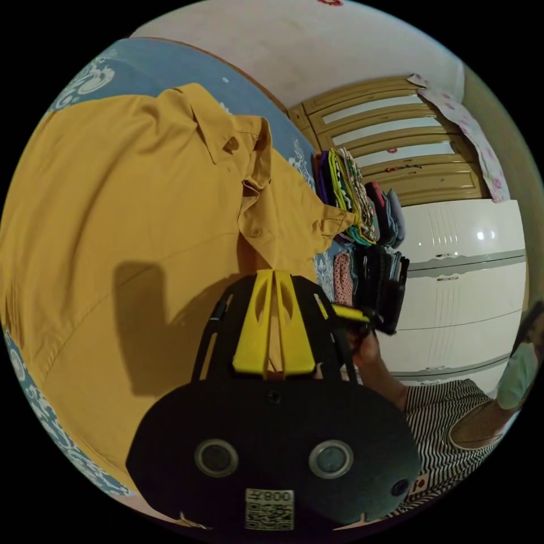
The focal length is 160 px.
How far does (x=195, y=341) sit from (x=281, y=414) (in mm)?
192

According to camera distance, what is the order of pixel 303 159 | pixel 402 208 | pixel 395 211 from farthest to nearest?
1. pixel 402 208
2. pixel 395 211
3. pixel 303 159

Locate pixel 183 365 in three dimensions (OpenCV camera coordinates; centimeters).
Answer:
(-12.0, 11.7, 17.3)

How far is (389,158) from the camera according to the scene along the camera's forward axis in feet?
3.829

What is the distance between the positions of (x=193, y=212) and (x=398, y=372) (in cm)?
231.7

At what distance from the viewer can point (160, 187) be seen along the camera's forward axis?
0.533 feet

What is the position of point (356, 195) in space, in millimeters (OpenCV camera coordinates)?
(350, -350, 574)

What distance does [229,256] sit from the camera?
252 mm

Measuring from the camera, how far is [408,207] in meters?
1.131

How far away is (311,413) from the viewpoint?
0.042m

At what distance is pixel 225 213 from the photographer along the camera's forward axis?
248mm

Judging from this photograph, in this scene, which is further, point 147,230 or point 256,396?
point 147,230

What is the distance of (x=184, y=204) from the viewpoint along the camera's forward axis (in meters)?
0.194

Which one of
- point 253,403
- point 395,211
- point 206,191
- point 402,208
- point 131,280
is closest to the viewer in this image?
point 253,403

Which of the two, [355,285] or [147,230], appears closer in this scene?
[147,230]

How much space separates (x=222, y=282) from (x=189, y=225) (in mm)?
99

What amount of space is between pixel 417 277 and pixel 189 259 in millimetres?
1802

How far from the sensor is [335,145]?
4.967 ft

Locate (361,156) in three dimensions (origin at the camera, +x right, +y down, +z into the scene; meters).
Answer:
(1.003, -1.395, 1.364)

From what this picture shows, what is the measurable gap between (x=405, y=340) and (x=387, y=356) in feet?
0.954

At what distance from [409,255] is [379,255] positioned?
61.0cm

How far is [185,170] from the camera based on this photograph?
19.1cm
